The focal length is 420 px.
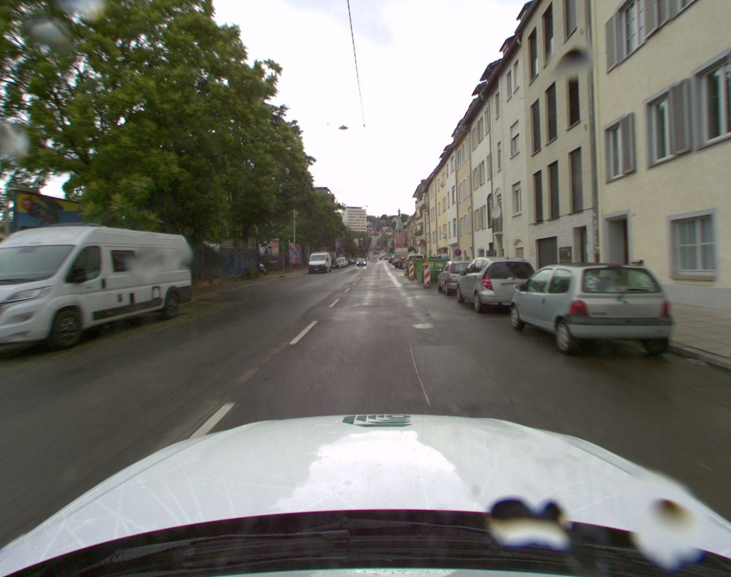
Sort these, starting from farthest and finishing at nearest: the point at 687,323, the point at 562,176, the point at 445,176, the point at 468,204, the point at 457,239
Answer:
the point at 445,176
the point at 457,239
the point at 468,204
the point at 562,176
the point at 687,323

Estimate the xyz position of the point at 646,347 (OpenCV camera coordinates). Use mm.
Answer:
(4495, 919, 6678)

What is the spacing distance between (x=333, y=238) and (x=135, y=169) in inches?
2091

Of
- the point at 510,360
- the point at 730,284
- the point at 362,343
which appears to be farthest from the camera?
the point at 730,284

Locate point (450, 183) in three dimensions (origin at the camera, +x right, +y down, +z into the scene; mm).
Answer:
(9142, -11046, 43487)

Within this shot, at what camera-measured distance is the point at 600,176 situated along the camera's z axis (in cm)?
1380

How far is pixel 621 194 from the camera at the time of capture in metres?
12.8

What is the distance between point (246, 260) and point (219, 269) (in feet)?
17.4

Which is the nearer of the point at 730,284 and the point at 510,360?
the point at 510,360

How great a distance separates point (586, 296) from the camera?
628 cm

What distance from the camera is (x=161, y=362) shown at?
22.1 ft

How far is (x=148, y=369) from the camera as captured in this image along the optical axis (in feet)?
21.4

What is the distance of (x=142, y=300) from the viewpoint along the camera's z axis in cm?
1062

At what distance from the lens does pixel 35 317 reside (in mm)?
7461

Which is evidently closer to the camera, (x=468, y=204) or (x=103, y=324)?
(x=103, y=324)

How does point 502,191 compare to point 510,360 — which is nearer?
point 510,360

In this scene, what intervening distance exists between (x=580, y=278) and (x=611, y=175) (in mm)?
9200

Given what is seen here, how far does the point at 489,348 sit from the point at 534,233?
14.2 metres

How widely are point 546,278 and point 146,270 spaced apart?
374 inches

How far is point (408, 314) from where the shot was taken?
457 inches

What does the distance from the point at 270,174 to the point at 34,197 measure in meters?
7.66

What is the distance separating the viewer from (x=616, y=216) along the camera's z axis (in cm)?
1310

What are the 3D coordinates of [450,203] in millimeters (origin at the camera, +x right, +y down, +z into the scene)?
(9335, -9358, 45127)
